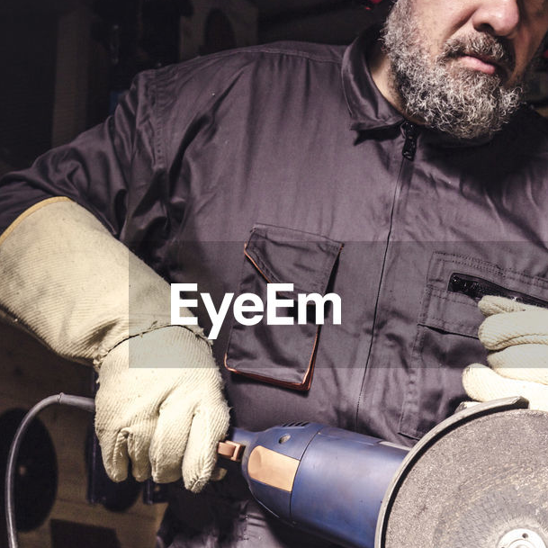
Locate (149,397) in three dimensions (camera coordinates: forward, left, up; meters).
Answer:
(1.02, 0.11, -0.11)

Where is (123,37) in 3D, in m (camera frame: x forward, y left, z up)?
(2.53, 0.34, 0.53)

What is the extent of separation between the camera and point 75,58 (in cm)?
246

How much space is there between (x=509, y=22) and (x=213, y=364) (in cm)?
49

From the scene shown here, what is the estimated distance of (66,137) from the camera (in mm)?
2429

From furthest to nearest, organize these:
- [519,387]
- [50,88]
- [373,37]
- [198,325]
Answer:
1. [50,88]
2. [373,37]
3. [198,325]
4. [519,387]

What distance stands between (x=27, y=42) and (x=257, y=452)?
1.64 m

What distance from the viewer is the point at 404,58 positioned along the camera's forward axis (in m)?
1.27

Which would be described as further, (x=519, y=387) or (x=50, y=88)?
(x=50, y=88)

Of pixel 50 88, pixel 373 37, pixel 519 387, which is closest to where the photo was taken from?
pixel 519 387

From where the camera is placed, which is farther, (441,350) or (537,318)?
(441,350)

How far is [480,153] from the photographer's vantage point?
129 centimetres

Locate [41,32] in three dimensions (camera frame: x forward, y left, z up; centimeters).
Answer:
(247, 50, 52)

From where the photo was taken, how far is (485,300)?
40.9 inches

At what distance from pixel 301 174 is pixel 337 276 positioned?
133 millimetres

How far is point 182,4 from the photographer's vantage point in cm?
260

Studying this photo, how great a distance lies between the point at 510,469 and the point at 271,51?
0.73 meters

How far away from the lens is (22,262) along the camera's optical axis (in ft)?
3.77

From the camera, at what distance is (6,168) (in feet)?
6.53

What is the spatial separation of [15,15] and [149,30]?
0.99 ft

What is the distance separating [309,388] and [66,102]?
1453mm

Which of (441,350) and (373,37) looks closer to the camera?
(441,350)

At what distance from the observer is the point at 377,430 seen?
1123 millimetres
